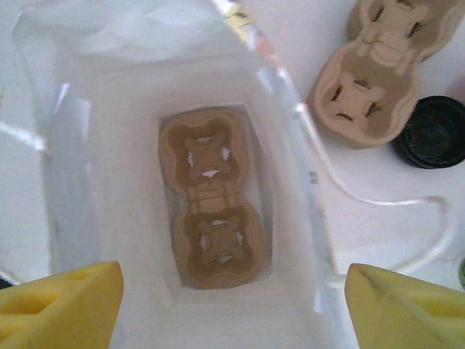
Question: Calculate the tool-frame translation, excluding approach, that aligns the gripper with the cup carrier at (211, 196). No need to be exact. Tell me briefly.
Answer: It's 3 cm left and 11 cm down.

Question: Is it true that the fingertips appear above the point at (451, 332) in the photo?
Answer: Yes.

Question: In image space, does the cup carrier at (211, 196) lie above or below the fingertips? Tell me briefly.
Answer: In the image, the cup carrier at (211, 196) is above the fingertips.

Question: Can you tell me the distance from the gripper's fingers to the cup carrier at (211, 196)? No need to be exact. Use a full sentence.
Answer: The gap from the gripper tips to the cup carrier at (211, 196) is around 26 cm.

